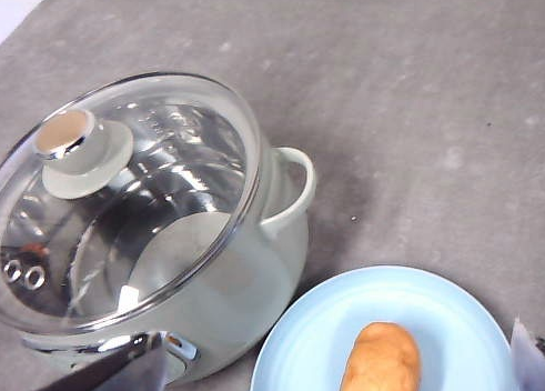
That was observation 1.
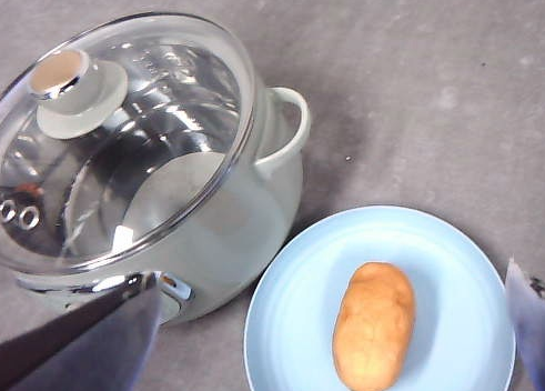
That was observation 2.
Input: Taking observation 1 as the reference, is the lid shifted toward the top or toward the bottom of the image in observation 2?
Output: toward the top
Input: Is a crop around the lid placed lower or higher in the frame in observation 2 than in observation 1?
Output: higher
